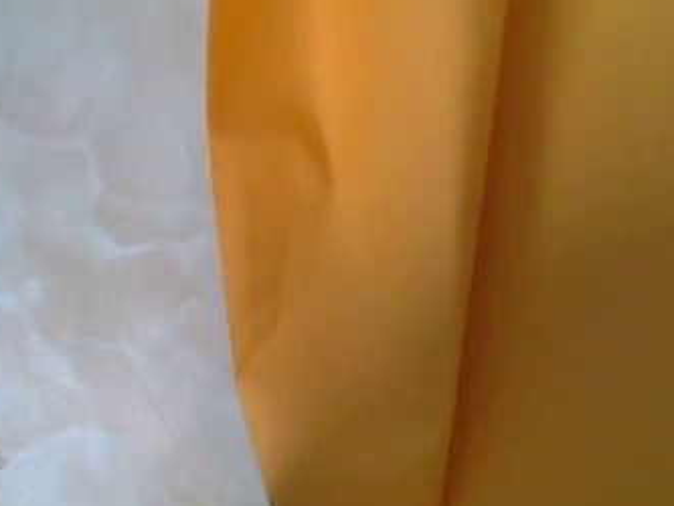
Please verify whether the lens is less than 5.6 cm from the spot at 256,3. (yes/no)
No.
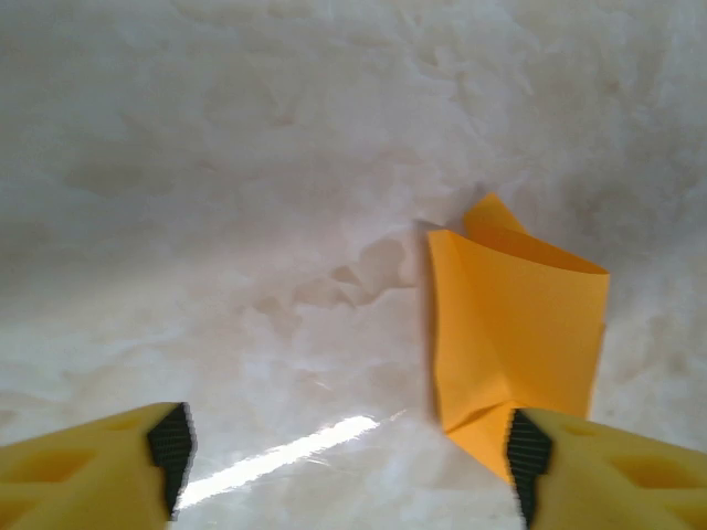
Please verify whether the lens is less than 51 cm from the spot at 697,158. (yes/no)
Yes.
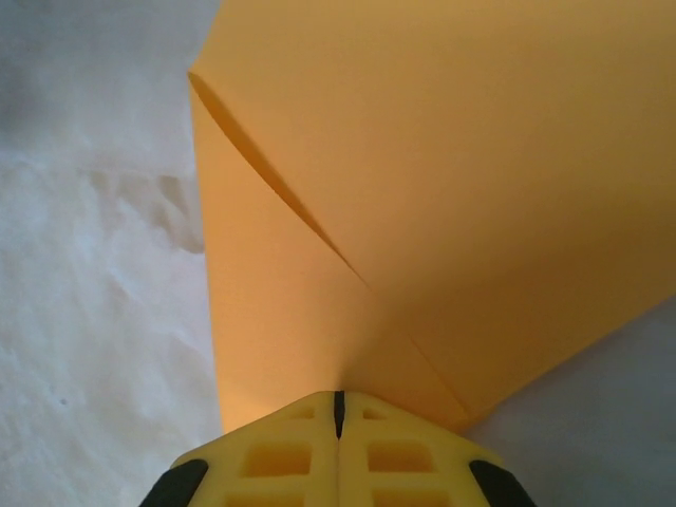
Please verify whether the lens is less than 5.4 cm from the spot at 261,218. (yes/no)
No.
